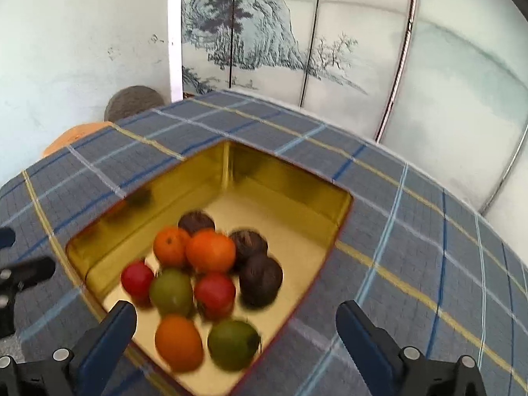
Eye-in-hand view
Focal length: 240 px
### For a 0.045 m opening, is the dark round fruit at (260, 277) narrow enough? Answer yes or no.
yes

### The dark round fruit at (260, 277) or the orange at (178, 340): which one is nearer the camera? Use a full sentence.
Weighing the dark round fruit at (260, 277) against the orange at (178, 340) for camera distance, the nearer is the orange.

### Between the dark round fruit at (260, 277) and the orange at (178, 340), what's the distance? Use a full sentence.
The Euclidean distance from the dark round fruit at (260, 277) to the orange at (178, 340) measures 0.076 m.

